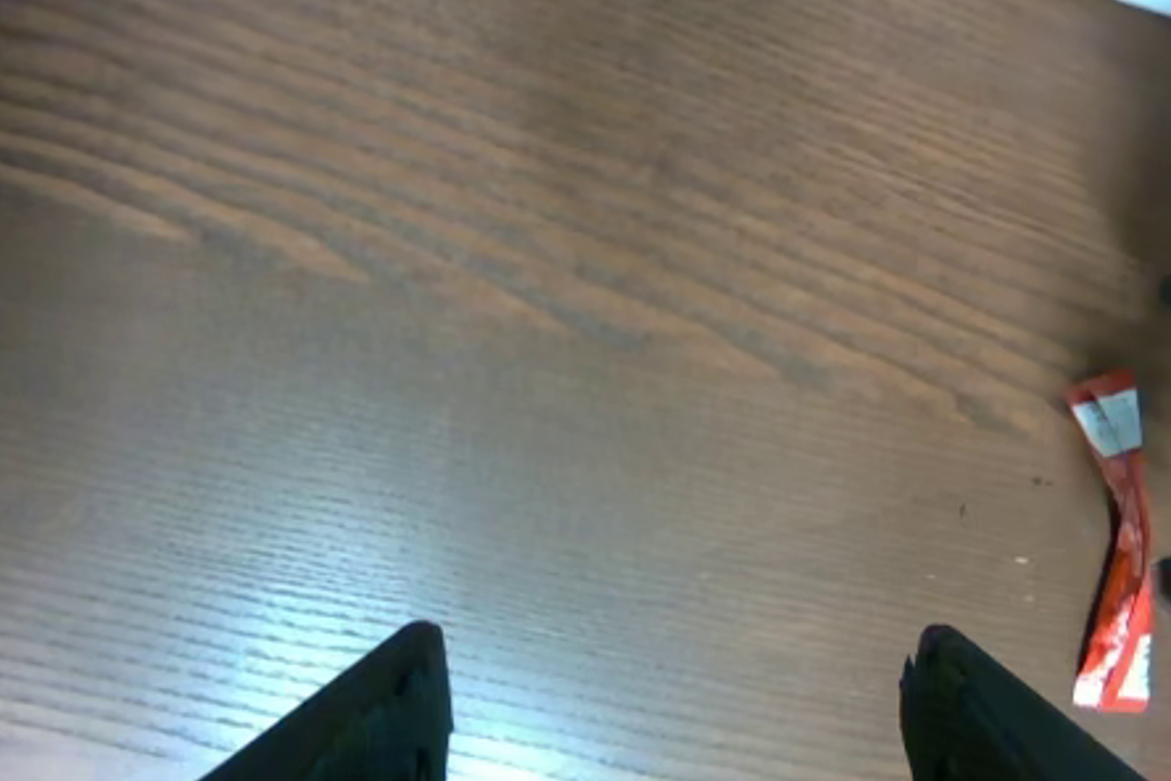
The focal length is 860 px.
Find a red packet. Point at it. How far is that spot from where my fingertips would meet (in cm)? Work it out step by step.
Where the fingertips would meet: at (663, 673), depth ≈ 9.5 cm
Red packet: at (1114, 682), depth ≈ 38.7 cm
Ahead = object depth - fingertip depth = 38.7 - 9.5 = 29.2 cm
Right of the fingertips ≈ 20.2 cm
Down from the fingertips ≈ 10.8 cm
Total distance = √(ahead² + right² + down²) = √(29.2² + 20.2² + 10.8²) = 37.1 cm
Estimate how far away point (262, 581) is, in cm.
30.8
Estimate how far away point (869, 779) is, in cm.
36.5
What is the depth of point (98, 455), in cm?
29.4
